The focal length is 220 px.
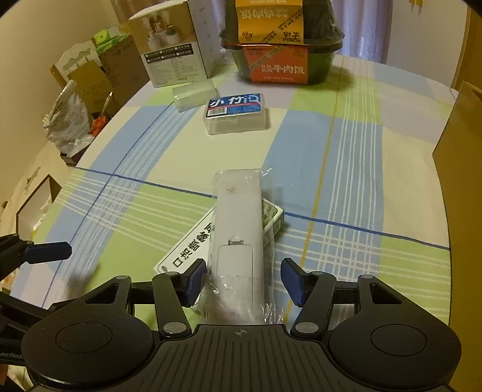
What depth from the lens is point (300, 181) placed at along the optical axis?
23.9 centimetres

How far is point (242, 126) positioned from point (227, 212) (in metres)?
0.156

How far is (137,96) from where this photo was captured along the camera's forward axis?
0.423 m

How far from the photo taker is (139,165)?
29.8 cm

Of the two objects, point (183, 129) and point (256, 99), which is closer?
point (256, 99)

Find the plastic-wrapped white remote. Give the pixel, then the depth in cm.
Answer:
(239, 229), 17.1 cm

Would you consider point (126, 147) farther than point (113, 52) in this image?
No

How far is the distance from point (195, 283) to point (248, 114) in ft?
0.763

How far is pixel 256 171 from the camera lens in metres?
0.209

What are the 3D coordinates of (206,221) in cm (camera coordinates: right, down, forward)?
(-3.1, 1.1, 19.7)

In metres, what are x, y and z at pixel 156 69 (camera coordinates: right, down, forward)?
(-0.178, -0.291, 0.383)

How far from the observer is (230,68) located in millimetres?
418

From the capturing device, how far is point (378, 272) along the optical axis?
173 mm

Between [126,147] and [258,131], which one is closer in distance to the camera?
[258,131]

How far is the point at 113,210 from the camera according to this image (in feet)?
0.861

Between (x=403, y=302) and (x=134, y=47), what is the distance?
1358 millimetres

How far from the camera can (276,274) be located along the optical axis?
19.1cm

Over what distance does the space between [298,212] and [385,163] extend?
136 mm
